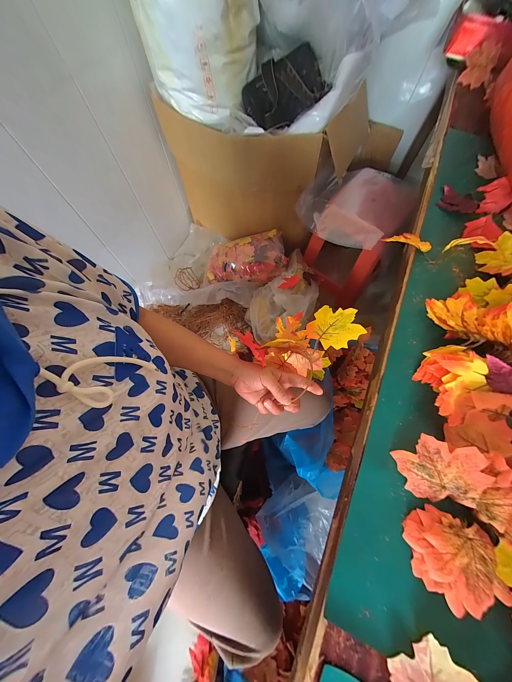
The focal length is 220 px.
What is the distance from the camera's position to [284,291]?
0.965 m

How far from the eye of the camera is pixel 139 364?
9.76 inches

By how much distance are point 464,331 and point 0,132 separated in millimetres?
1237

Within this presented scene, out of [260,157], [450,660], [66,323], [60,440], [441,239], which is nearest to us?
[60,440]

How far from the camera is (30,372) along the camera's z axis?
0.159 meters

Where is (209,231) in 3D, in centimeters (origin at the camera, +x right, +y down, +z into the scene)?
(-28.1, -65.6, 133.5)

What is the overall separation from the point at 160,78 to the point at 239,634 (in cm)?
146.3

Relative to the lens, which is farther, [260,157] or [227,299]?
[227,299]

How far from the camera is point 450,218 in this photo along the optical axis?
1.519ft

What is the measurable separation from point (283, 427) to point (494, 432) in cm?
36.8

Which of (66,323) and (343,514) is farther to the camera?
(343,514)

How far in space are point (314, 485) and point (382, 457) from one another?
0.271m

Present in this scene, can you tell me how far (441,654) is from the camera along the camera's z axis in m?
0.230

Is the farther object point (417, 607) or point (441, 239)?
point (441, 239)

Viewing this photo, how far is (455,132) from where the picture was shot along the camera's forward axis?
1.897 feet

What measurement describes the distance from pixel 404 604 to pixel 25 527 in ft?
1.264

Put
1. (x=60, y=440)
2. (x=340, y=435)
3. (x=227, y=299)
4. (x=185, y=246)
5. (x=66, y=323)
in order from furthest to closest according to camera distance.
(x=185, y=246) > (x=227, y=299) > (x=340, y=435) > (x=66, y=323) > (x=60, y=440)

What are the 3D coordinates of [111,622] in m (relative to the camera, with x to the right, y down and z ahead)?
(-0.112, 0.219, 0.173)

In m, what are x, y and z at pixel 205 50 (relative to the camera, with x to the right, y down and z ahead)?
(-0.136, -0.780, 0.596)

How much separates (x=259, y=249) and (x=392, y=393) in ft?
2.838

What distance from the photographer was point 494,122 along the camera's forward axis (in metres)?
0.498

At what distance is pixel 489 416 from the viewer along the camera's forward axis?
0.313 metres

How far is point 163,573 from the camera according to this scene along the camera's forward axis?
0.216m
